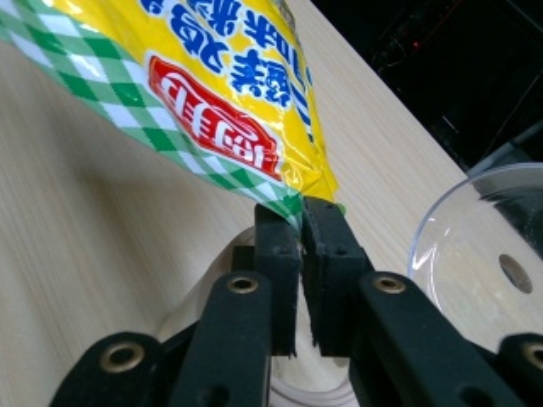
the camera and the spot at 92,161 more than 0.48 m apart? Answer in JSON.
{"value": false}
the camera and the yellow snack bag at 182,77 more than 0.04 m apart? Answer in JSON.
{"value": true}
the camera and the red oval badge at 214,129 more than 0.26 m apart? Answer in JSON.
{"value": false}
